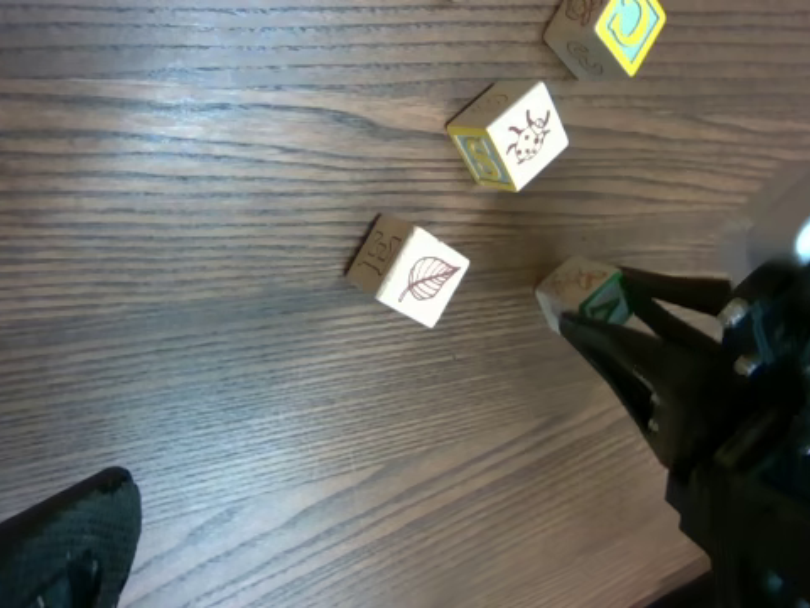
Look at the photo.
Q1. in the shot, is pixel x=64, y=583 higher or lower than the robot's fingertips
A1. lower

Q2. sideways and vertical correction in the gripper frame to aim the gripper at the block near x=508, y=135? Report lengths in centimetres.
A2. right 3; up 4

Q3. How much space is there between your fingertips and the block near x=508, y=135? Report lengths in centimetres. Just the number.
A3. 15

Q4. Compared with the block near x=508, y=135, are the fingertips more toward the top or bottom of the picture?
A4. bottom

